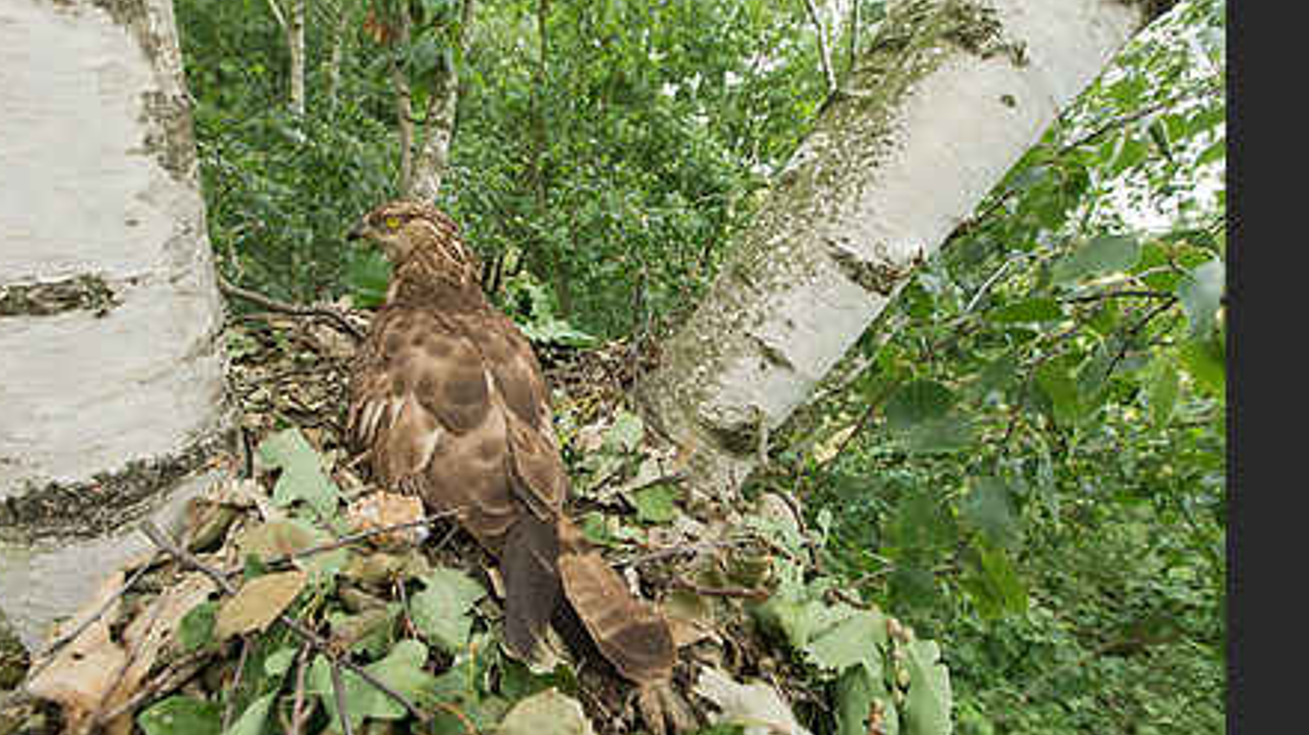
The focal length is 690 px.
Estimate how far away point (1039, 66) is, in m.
0.679
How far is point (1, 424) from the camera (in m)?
0.518
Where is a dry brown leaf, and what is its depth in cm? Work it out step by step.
Location: (84, 659)
Edge pixels: (66, 727), (120, 572)
Size in the image = sqrt((120 - 66)^2 + (727 - 572)^2) = 164 px
Actual size: about 11.6 cm
Depth = focal length * actual size / size in the image = 690 * 11.6 / 164 = 48.8 cm
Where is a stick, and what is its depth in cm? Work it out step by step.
Location: (284, 620)
Edge pixels: (141, 525), (426, 718)
Size in the image = sqrt((426 - 141)^2 + (718 - 525)^2) = 344 px
Actual size: about 22.8 cm
Depth = focal length * actual size / size in the image = 690 * 22.8 / 344 = 45.7 cm
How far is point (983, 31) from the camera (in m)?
0.679
